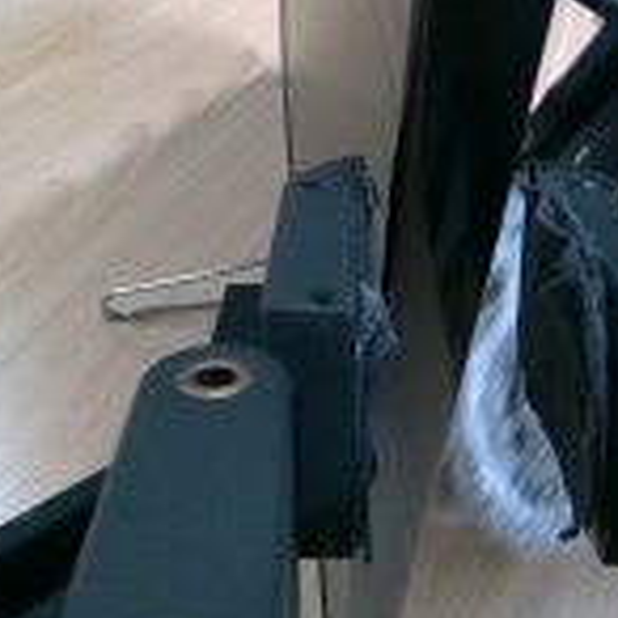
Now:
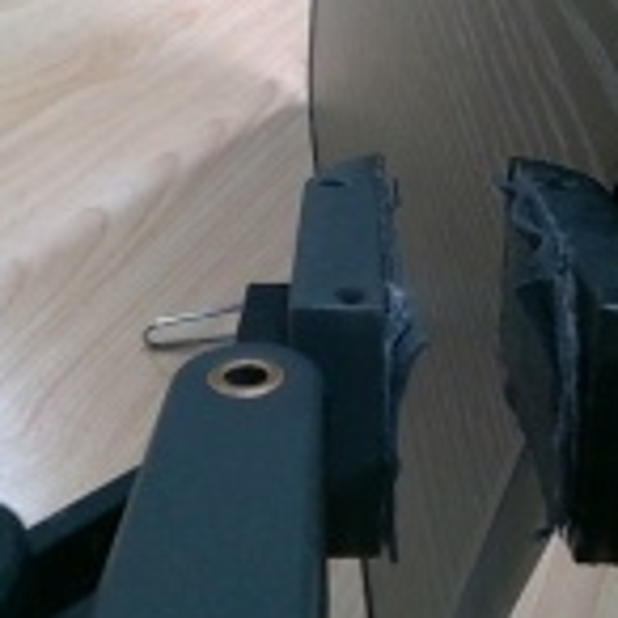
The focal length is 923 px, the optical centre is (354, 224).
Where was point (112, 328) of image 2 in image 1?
[71, 297]
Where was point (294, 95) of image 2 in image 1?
[271, 64]
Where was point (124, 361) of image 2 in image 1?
[83, 331]
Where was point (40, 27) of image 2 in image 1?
[14, 0]
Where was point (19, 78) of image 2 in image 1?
out of view
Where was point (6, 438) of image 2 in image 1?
out of view
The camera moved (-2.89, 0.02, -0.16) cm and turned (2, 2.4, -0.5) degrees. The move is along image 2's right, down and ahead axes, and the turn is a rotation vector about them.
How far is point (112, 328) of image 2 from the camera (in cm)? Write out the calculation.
In image 1: (71, 297)
Lens distortion: small
With the camera's turn undone = (71, 297) rotated by (-2, -2.4, 0.5) degrees = (26, 328)
Shift in x = 26 - 112 = -86 px
Pixels from centre = 26 - 354 = -328 px
Depth = (focal length · move right - pixels from centre · move ahead) / shift = (923 · (-2.89) - (-328) · (-0.16)) / (-86) = (-2667.47 - 52.48) / (-86) = -2719.95 / (-86) = 31.6 cm
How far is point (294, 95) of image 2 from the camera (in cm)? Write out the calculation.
In image 1: (271, 64)
Lens distortion: small
With the camera's turn undone = (271, 64) rotated by (-2, -2.4, 0.5) degrees = (234, 95)
Shift in x = 234 - 294 = -60 px
Pixels from centre = 234 - 354 = -120 px
Depth = (focal length · move right - pixels from centre · move ahead) / shift = (923 · (-2.89) - (-120) · (-0.16)) / (-60) = (-2667.47 - 19.2) / (-60) = -2686.67 / (-60) = 44.8 cm
